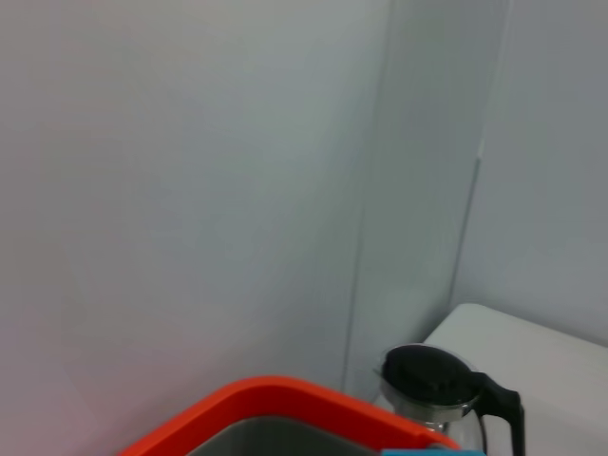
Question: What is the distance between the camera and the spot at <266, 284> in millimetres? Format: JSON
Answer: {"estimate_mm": 393}

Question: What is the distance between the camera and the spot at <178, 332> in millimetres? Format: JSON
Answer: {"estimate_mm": 328}

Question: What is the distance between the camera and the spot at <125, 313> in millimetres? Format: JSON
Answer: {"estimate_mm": 290}

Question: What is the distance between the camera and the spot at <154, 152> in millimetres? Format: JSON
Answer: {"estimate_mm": 275}

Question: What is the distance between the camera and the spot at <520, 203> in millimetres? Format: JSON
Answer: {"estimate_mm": 766}

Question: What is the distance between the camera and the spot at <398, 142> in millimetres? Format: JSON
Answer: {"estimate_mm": 518}

